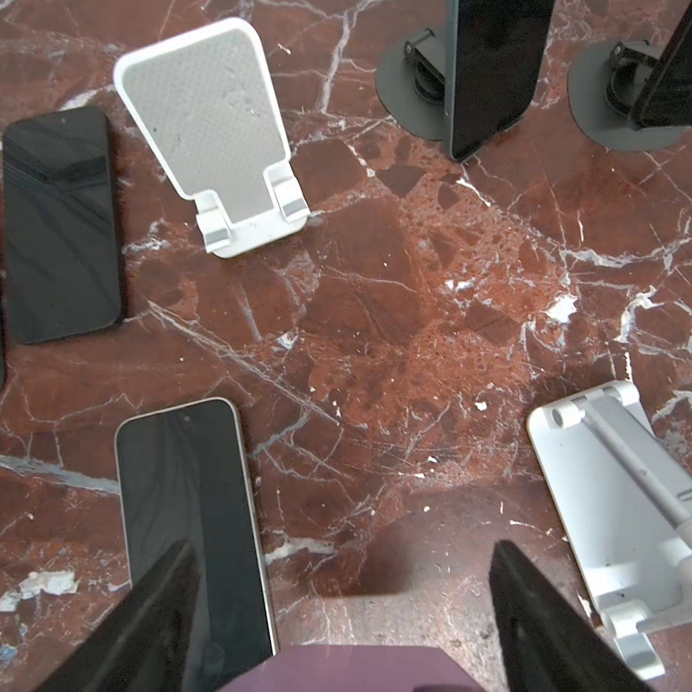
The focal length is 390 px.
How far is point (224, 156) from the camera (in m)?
0.205
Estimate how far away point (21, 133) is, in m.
0.262
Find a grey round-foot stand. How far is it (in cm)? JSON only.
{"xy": [598, 119], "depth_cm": 26.6}
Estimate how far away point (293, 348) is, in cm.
24.0
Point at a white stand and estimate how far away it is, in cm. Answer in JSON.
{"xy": [194, 85], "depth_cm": 17.5}
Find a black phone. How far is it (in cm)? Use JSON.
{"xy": [59, 207], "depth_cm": 25.2}
